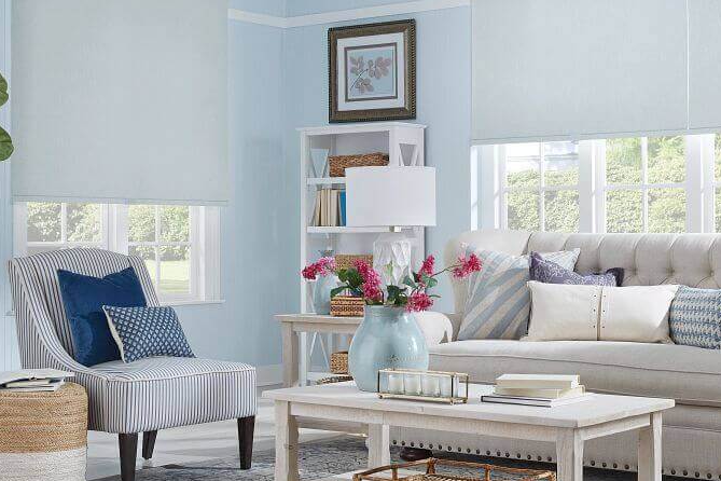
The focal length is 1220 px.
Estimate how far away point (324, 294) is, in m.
5.78
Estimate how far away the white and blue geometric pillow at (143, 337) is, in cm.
478.1
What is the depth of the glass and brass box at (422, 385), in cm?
378.7
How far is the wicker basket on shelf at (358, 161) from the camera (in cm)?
688.9
